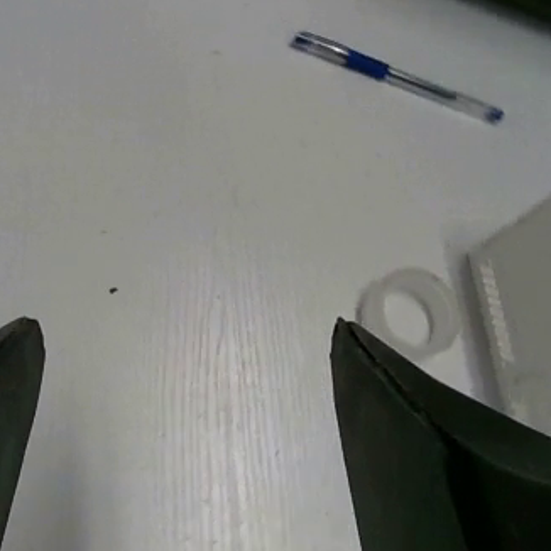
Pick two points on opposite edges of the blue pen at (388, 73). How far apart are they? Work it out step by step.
True size ~ 15.0 cm
Endpoints: (295, 37), (503, 118)
Apparent size = sqrt((503 - 295)**2 + (118 - 37)**2) = 223 px
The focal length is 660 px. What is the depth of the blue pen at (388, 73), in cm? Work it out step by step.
Distance = focal length * true size / apparent size = 660 * 15.0 / 223 = 44.4 cm
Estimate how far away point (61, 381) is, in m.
0.333
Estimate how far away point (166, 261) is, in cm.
36.7
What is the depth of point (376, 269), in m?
0.390
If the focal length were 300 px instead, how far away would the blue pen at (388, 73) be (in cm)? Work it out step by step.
Distance = focal length * true size / apparent size = 300 * 15.0 / 223 = 20.2 cm
